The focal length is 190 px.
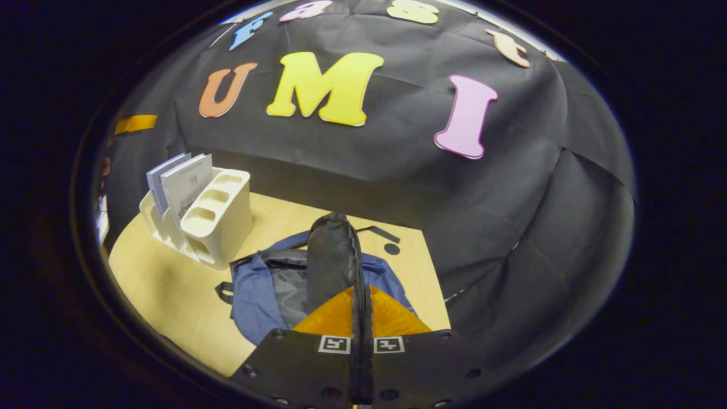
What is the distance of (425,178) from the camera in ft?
1.902

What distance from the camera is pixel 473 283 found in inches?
28.40

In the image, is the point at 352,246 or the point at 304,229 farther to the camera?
the point at 304,229

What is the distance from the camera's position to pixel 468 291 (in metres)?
0.728

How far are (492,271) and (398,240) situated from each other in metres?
0.486

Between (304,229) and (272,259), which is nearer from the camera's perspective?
(272,259)

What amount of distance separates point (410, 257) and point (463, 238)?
0.272m

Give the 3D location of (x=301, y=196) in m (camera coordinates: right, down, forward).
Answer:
(-0.233, -0.112, 0.704)

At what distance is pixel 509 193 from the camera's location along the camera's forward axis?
533 mm

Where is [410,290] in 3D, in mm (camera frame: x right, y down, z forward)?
(139, 219, 482)

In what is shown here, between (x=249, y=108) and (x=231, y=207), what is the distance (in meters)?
0.470

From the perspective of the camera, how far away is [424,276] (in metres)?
0.540

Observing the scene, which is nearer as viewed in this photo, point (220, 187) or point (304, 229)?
point (220, 187)

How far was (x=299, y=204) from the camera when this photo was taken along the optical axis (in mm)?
728

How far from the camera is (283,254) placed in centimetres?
42.8

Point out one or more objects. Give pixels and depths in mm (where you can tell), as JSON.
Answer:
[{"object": "cream bookshelf rack", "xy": [218, 218], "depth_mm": 319}, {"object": "wooden table", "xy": [165, 279]}, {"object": "blue schoolbag", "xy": [250, 290], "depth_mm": 331}]

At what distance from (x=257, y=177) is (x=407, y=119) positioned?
24.12 inches

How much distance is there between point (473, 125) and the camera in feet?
1.432
